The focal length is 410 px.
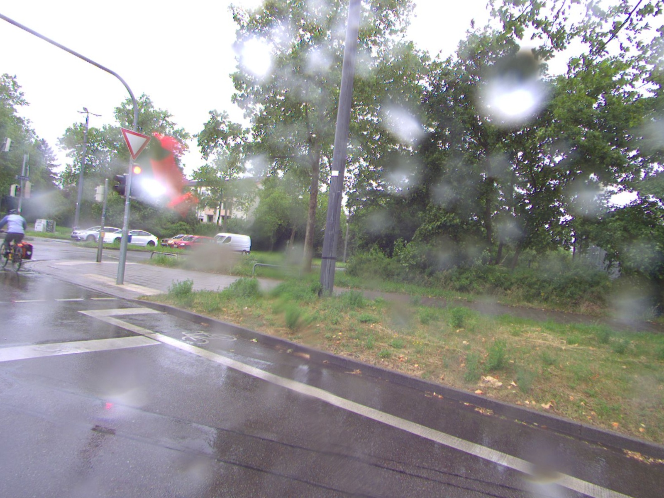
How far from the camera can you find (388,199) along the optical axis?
34476 mm

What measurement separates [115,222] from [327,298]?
56.5 m

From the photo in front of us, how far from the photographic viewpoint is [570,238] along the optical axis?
1415 cm

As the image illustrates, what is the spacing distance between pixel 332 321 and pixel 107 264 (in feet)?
41.5

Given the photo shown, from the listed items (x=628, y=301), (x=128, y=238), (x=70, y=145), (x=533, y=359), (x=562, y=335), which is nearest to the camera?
(x=533, y=359)

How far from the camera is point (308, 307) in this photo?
8747mm

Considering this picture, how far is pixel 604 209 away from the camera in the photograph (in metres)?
13.9

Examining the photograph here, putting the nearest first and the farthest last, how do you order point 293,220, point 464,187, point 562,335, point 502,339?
1. point 502,339
2. point 562,335
3. point 464,187
4. point 293,220

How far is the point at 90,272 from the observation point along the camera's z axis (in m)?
13.1

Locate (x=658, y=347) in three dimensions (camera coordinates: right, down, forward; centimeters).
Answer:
(579, 168, 702)

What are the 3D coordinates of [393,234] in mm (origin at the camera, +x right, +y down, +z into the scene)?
(4401, -970, 29128)

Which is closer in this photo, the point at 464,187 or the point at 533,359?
the point at 533,359

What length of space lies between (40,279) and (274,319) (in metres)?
6.97

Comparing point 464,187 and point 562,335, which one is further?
point 464,187

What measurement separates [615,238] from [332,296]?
32.8 feet

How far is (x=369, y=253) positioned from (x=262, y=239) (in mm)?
53868

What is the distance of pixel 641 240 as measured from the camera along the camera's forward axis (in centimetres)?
1298

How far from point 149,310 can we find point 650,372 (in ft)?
28.6

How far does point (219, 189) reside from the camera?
5078 centimetres

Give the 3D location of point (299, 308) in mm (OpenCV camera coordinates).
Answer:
(-633, 1136, 8025)

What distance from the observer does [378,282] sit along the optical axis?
16729 mm

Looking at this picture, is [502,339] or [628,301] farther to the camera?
[628,301]

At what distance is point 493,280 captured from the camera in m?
14.3
